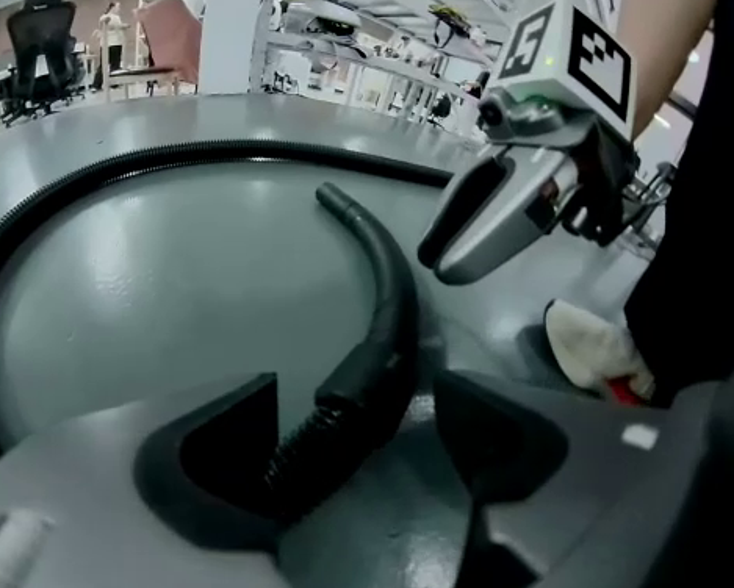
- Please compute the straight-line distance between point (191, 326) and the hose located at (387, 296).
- 156 millimetres.
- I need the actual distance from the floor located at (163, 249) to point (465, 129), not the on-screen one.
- 2634 millimetres.
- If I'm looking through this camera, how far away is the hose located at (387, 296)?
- 184 millimetres.
